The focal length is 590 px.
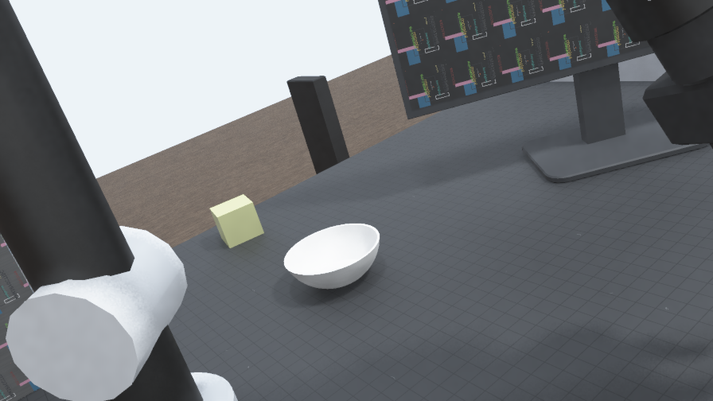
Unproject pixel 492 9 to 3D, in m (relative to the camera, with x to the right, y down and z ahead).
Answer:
(0.180, -0.252, 0.785)

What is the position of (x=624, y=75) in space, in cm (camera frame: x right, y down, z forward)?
(50.1, -23.5, 111.2)

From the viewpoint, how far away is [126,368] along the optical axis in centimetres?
42.6

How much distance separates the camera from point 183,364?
50.0 cm

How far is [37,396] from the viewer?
26.36 inches

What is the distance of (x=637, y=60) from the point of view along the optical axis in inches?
42.49

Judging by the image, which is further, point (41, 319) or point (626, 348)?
point (626, 348)

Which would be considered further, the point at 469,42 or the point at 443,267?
the point at 469,42

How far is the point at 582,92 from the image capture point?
83.8 centimetres

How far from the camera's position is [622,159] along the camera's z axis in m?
0.790

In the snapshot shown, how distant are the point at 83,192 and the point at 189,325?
34.1cm

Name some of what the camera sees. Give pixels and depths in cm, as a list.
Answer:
- monitor [523,55]: 80.8 cm
- bowl [333,255]: 76.4 cm
- block [236,220]: 90.0 cm

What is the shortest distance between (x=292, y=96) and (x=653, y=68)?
1566mm

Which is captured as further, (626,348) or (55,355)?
(626,348)

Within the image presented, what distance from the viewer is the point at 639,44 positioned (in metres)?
0.804

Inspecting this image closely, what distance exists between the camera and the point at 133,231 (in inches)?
19.42

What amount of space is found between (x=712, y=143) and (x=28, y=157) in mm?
464

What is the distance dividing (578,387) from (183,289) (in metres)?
0.332
